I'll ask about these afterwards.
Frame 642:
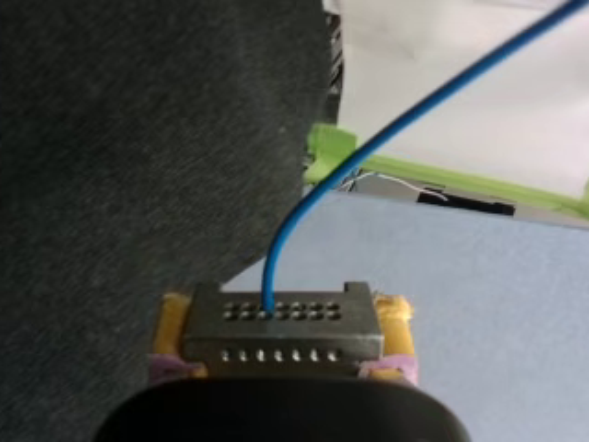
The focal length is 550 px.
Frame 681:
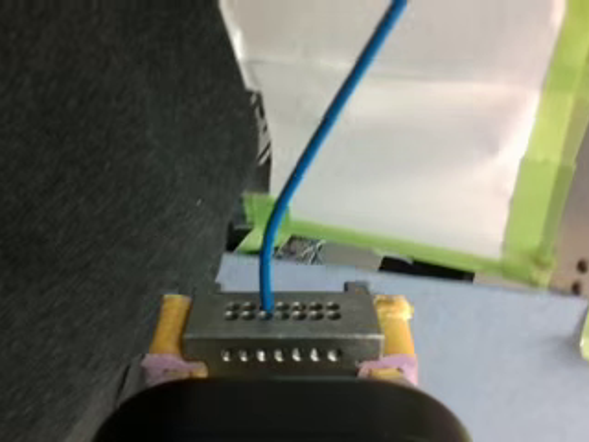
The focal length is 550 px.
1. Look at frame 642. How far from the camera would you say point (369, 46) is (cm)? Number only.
57
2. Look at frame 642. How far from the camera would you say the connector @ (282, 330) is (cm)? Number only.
11
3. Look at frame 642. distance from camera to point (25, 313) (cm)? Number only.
34
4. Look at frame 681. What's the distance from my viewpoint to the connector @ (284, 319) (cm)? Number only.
12
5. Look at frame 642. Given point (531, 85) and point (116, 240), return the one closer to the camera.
point (116, 240)
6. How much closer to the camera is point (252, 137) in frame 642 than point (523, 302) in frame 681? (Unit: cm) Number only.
14
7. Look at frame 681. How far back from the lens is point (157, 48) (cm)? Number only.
50
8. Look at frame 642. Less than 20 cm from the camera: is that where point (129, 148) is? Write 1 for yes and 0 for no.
0
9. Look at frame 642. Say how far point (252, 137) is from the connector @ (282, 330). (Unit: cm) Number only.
34
